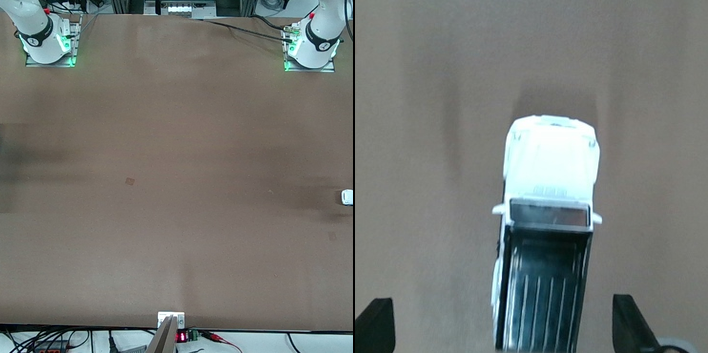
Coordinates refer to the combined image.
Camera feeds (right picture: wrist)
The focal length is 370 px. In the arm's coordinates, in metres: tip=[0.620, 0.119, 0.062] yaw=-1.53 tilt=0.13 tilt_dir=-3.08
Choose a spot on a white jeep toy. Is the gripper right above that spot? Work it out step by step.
White jeep toy: at (544, 246)
Spot straight below the gripper: (507, 284)
Offset right in the image ≈ 0.019 m
Offset up in the image ≈ 0.019 m
Image right, in the arm's axes = (cos(yaw), sin(yaw)) = (cos(-1.53), sin(-1.53)) = (0.041, -0.999)
Image up, in the arm's axes = (-sin(yaw), cos(yaw)) = (0.999, 0.041)
Move = offset right × image right + offset up × image up = 0.019 × (0.041, -0.999) + 0.019 × (0.999, 0.041) = (0.020, -0.018) m
Target = tip + move = (0.620, 0.119) + (0.020, -0.018) = (0.640, 0.101) m
Length of the move = √(0.020² + (-0.018)²) = 0.027 m
Lined up (within 0.02 m)? 0.027 ≥ 0.02, so no
